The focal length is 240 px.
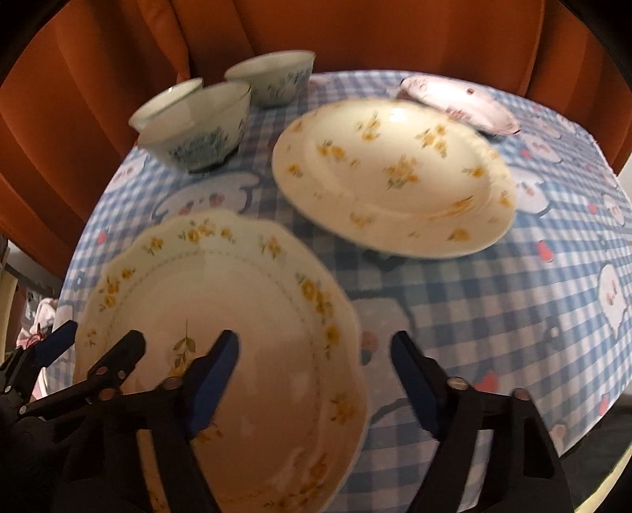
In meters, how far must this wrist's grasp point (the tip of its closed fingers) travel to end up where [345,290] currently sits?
0.04

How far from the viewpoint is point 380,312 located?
0.14m

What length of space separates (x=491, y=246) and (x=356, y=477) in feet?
0.62

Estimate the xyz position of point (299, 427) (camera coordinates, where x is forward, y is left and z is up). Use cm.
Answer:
(10.9, 0.8, -8.3)

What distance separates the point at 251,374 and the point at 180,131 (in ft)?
0.60

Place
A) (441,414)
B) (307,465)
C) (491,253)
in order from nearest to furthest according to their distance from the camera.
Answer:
(441,414)
(307,465)
(491,253)

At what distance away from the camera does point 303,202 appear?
0.15 m

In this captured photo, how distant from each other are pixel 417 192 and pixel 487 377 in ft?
0.49

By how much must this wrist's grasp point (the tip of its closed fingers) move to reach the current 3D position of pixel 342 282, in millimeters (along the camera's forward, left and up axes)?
(28, -17, 29)

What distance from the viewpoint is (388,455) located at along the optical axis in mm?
105

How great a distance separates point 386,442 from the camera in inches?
4.28

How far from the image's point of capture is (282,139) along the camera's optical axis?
0.18 metres

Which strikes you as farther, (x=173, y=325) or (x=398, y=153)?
(x=398, y=153)

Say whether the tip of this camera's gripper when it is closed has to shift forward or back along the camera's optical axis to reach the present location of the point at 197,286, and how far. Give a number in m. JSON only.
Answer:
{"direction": "forward", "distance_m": 0.022}

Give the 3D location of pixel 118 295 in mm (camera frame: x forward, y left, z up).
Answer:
(144, 153, -19)

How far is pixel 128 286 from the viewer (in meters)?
0.15

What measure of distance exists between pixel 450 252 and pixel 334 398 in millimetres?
97

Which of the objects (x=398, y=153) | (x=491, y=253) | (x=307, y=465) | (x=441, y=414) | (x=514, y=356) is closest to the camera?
(x=441, y=414)

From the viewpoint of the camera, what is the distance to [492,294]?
0.14m

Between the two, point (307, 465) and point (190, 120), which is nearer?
point (307, 465)

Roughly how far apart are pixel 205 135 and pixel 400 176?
6.59 inches

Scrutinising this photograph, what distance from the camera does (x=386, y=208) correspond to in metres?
0.17

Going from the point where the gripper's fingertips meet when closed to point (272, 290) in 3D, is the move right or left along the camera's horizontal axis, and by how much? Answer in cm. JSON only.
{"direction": "left", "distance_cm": 2.5}

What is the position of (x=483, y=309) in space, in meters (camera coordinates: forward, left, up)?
(0.136, -0.116, -0.027)

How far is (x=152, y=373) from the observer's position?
13.0 centimetres

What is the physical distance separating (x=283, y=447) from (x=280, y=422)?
15 millimetres

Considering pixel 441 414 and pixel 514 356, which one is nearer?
pixel 441 414
